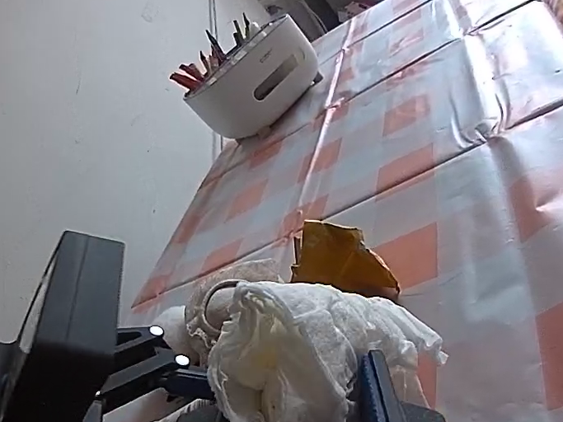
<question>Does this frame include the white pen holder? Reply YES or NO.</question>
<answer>YES</answer>
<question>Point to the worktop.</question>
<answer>(476, 219)</answer>
